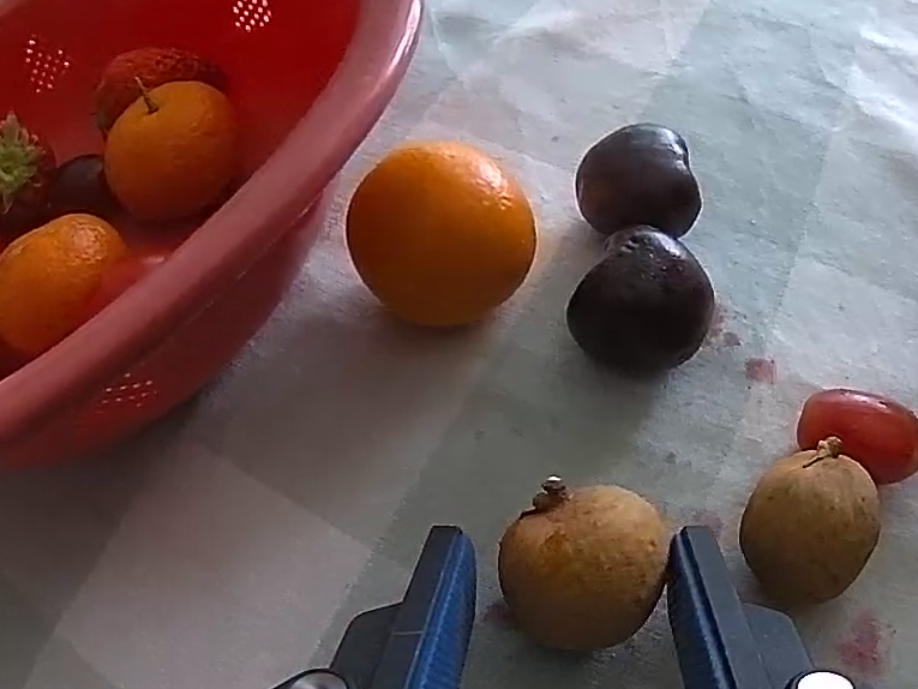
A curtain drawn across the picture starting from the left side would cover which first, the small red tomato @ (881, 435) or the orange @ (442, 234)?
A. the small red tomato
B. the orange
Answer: B
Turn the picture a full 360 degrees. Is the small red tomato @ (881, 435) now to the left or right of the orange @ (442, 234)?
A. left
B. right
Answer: B
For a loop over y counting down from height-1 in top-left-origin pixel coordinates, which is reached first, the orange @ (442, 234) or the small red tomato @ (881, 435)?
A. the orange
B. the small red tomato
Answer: B
